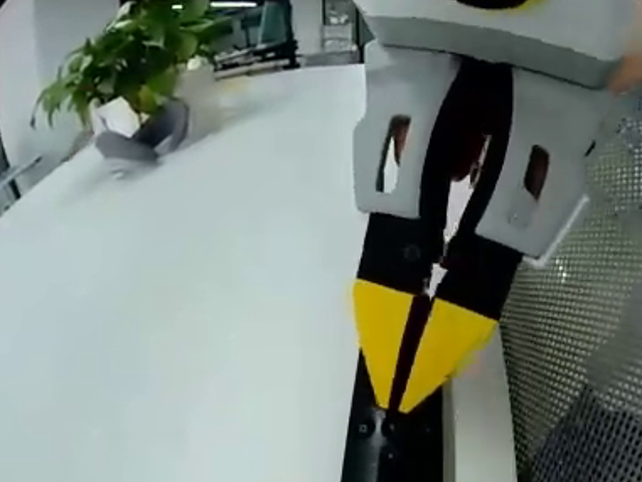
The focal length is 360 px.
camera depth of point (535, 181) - 101 mm
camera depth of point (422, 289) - 114 mm
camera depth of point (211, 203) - 346 mm
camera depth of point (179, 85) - 551 mm
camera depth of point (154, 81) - 532 mm
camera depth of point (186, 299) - 228 mm
